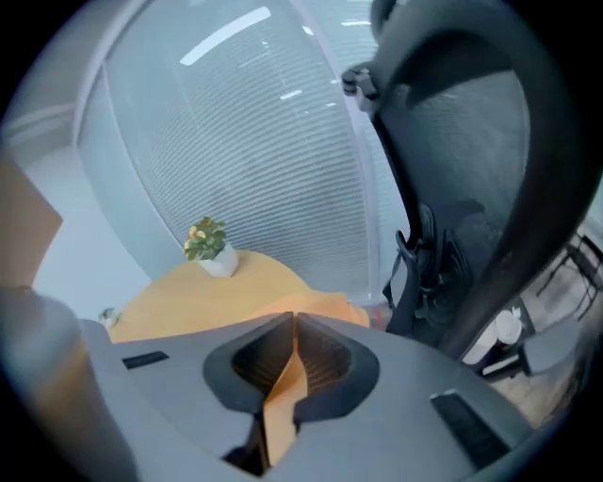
How far into the scene is the point at (346,144), counting from the camera? No need to be exact. Answer: The depth is 42 cm.
Calculate the distance from the point at (204,145) to the point at (177,151). No need to be exact. Answer: Around 17 cm.
Which is closer to the camera if you compare the point at (351,200) and the point at (214,211)? Answer: the point at (351,200)
Say the depth of the point at (249,171). No need to be exact. Answer: Its depth is about 51 cm.
Please report the distance between the lens and the point at (235,152). No need to be exact. Answer: The camera is 47 cm from the point at (235,152).
